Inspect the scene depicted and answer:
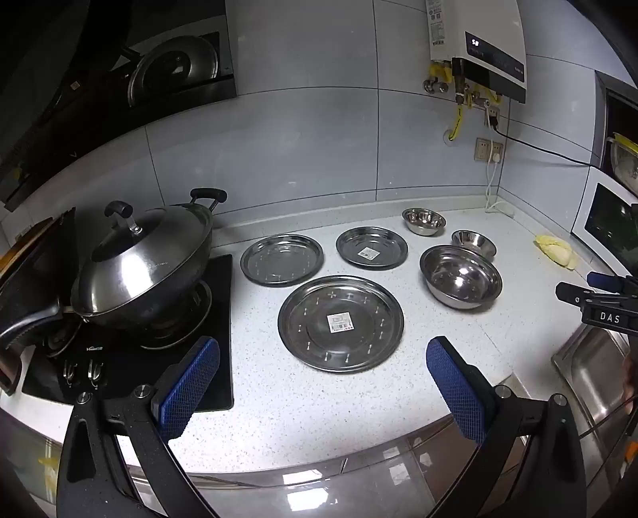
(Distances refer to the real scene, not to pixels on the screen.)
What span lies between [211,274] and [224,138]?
327 millimetres

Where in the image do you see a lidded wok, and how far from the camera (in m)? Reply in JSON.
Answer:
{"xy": [144, 267], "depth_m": 0.274}

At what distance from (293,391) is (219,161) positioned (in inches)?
20.60

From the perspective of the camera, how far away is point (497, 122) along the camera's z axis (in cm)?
57.1

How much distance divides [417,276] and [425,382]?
0.248 metres

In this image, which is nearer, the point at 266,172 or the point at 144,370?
the point at 144,370

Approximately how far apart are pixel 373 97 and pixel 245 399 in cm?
70.2

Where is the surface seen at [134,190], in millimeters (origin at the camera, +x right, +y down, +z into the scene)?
(-487, -206, 483)

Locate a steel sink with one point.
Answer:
(594, 367)

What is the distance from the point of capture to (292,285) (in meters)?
0.501

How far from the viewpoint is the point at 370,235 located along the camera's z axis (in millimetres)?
635

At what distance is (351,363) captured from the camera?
0.344m

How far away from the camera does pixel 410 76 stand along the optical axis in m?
0.477

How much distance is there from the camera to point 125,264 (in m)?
0.265

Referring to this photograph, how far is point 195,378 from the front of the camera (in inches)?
3.22

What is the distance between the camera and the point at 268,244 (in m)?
0.621

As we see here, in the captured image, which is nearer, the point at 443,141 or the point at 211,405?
the point at 211,405

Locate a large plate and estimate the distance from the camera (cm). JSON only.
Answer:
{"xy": [341, 323], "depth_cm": 41.5}

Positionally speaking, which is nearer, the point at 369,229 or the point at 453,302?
the point at 453,302

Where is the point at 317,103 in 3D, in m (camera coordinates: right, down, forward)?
(-0.006, -0.396, 0.493)

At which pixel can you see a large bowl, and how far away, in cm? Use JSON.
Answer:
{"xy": [461, 277], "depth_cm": 48.3}

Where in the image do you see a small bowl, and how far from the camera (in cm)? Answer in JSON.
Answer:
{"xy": [473, 241], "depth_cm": 58.0}

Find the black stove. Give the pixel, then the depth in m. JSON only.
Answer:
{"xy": [120, 359], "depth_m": 0.336}
